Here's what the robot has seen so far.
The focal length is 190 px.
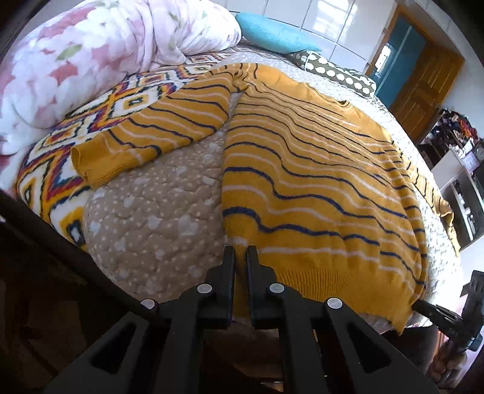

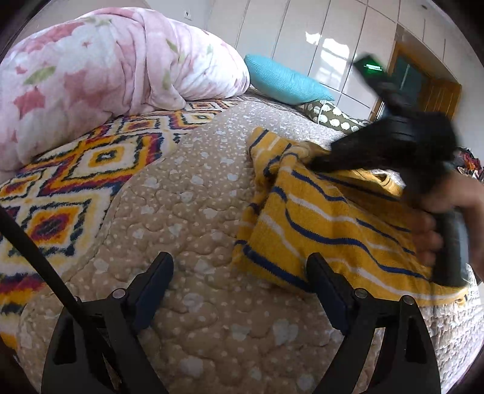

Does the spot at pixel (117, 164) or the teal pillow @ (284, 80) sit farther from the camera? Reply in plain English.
Checking the spot at pixel (117, 164) against the teal pillow @ (284, 80), the farther from the camera turns out to be the teal pillow @ (284, 80).

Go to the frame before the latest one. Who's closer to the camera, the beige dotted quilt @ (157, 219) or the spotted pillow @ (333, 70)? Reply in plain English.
Between the beige dotted quilt @ (157, 219) and the spotted pillow @ (333, 70), the one more in the foreground is the beige dotted quilt.

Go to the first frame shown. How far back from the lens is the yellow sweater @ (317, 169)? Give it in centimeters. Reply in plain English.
The depth of the yellow sweater @ (317, 169) is 21.3 centimeters.

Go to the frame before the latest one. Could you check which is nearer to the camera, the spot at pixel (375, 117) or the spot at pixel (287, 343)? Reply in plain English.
Out of the spot at pixel (375, 117) and the spot at pixel (287, 343), closest to the camera is the spot at pixel (287, 343).

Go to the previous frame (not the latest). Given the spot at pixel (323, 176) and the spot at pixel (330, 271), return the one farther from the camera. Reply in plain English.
Of the spot at pixel (323, 176) and the spot at pixel (330, 271), the one farther from the camera is the spot at pixel (323, 176).

